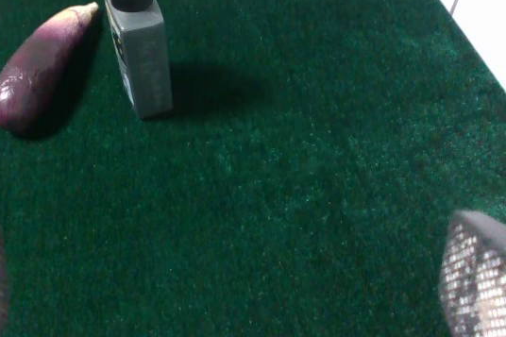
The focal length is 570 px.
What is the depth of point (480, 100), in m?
0.51
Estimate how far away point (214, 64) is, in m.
0.54
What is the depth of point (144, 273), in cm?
40.0
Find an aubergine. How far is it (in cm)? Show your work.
Pixel: (22, 92)
Edge pixels: (17, 49), (62, 72)
Size in the image = √((62 - 17)² + (72 - 49)²) = 51 px
Physical size ≈ 4.2 cm
Depth = focal length · physical size / size in the image = 570 · 4.2 / 51 = 46.9 cm
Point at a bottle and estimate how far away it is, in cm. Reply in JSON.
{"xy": [133, 11], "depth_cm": 42.7}
